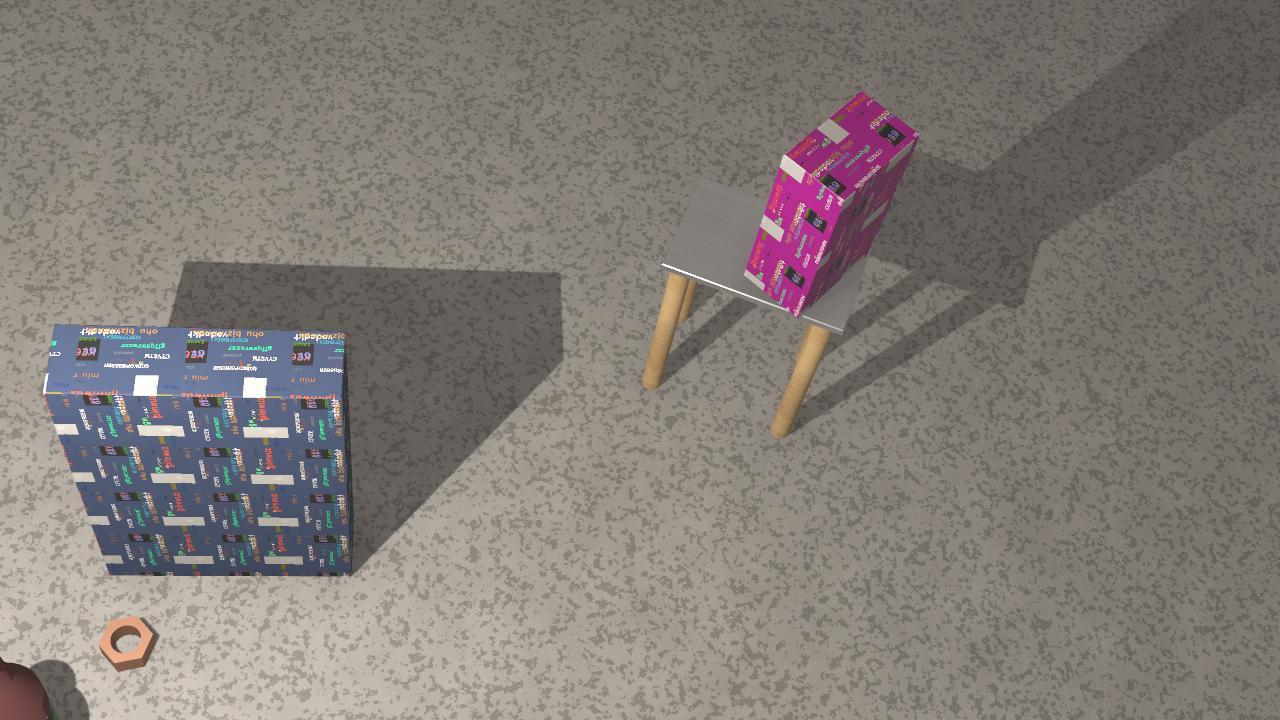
[request] How far is the nut seen at (120,631) from me, looking through this camera?
[reply] 1.32 m
[request] how much farther is the point at (8,169) compared to the box seen at (208,447)
[reply] 0.40 m
[request] Report the depth value at the point at (596,559).
[reply] 1.43 m
[request] In three-dimensional space, how far apart are the nut seen at (120,631) and the point at (1200,166)?
[reply] 1.27 m
